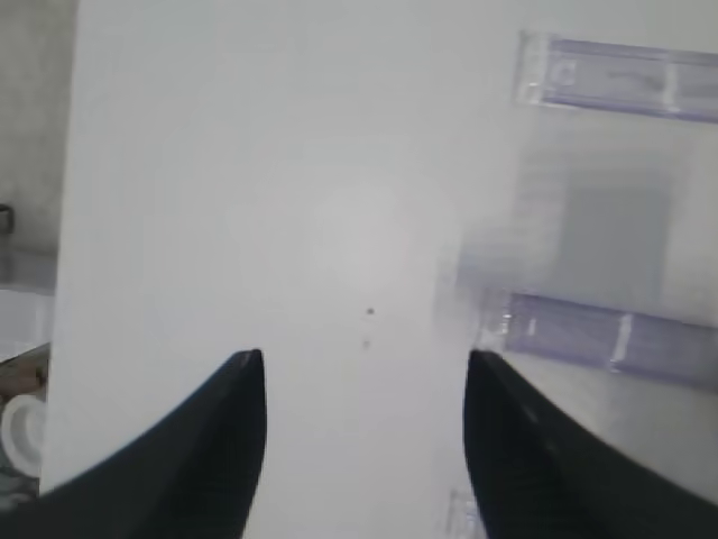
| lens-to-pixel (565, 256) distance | 12.1 in |
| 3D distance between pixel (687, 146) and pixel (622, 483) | 10.9 in |
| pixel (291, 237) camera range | 13.5 in |
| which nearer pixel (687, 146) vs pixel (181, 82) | Pixel (687, 146) |
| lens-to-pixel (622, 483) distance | 2.7 in |
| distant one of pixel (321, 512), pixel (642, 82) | Pixel (321, 512) |
